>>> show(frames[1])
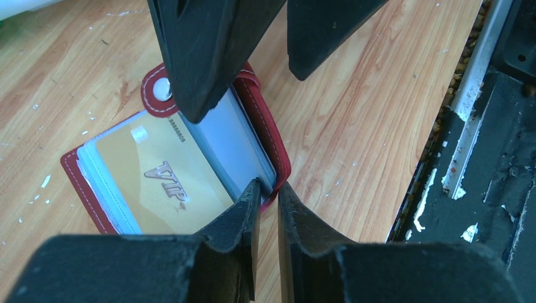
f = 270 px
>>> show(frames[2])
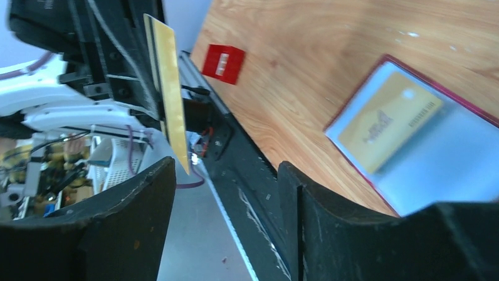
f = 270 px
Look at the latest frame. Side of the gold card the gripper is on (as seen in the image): right
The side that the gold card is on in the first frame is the left.
